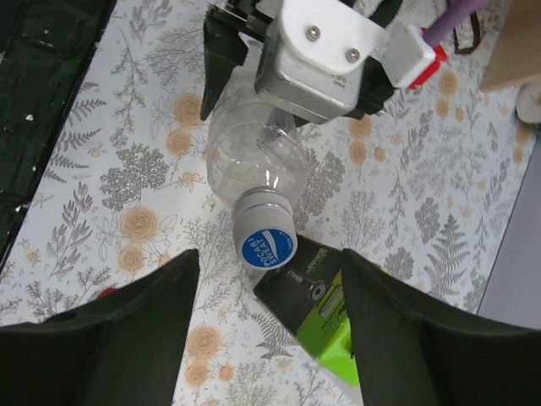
- Q: lateral offset of the green box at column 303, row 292 from the end effector's fingertips. In m, please.
- 0.035 metres right
- Q: lateral offset of the labelled bottle from the end effector's fingertips. In m, please.
- 0.005 metres left
- Q: lateral offset of the floral cloth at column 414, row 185 from the end effector's fingertips. In m, please.
- 0.227 metres right
- Distance from the jaw tips to the floral cloth along the approach axis in m?
- 0.281 metres
